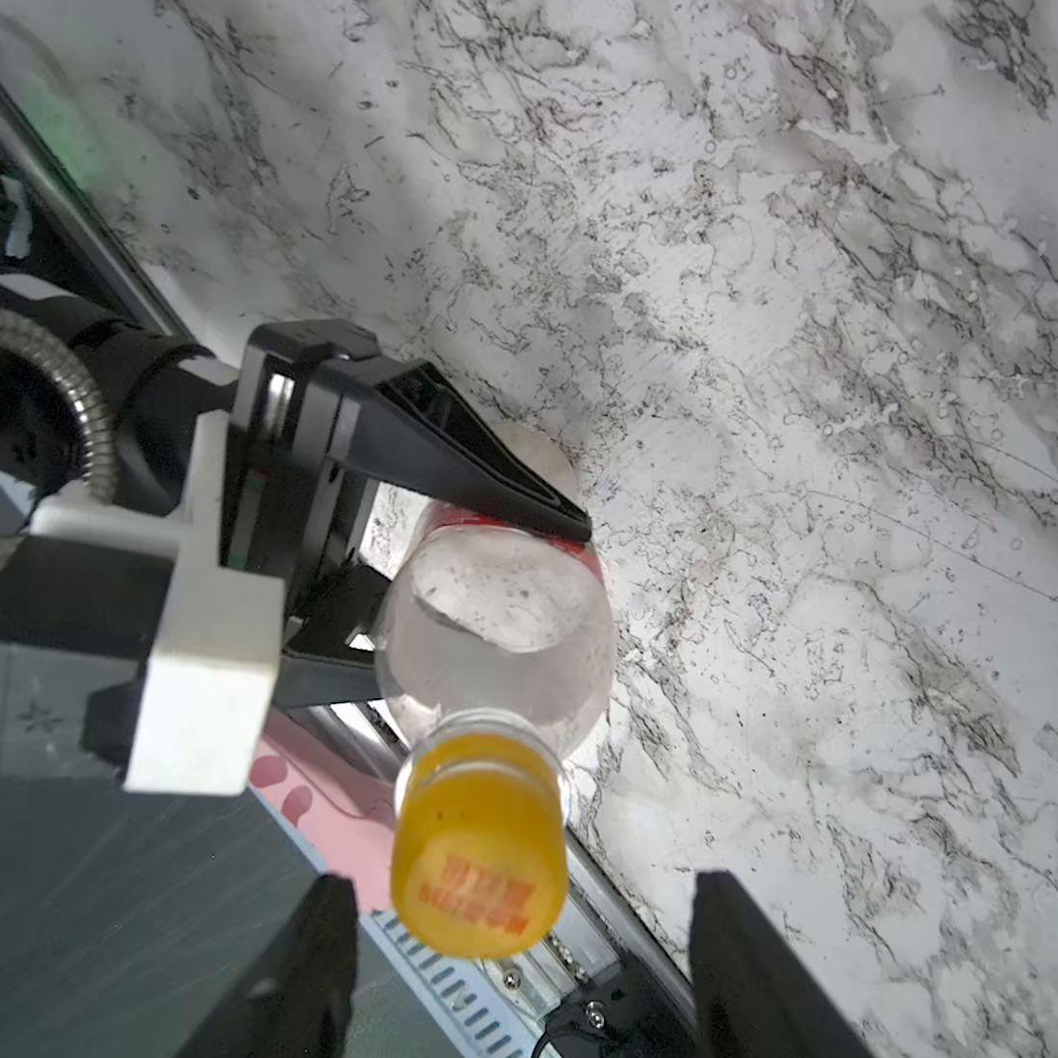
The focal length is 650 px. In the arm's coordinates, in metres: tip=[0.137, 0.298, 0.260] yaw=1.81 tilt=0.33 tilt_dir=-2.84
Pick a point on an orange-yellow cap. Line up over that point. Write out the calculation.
Orange-yellow cap: pixel (481, 870)
Where the gripper would land: (537, 900)
Offset right in the image ≈ -0.009 m
Offset up in the image ≈ 0.005 m
Image right, in the arm's axes = (cos(yaw), sin(yaw)) = (cos(1.81), sin(1.81)) = (-0.237, 0.972)
Image up, in the arm's axes = (-sin(yaw), cos(yaw)) = (-0.972, -0.237)
Move = offset right × image right + offset up × image up = -0.009 × (-0.237, 0.972) + 0.005 × (-0.972, -0.237) = (-0.003, -0.010) m
Goal = tip + move = (0.137, 0.298) + (-0.003, -0.010) = (0.134, 0.288) m
Length of the move = √((-0.003)² + (-0.010)²) = 0.010 m
Lined up already (within 0.02 m)? 0.010 < 0.02, so yes
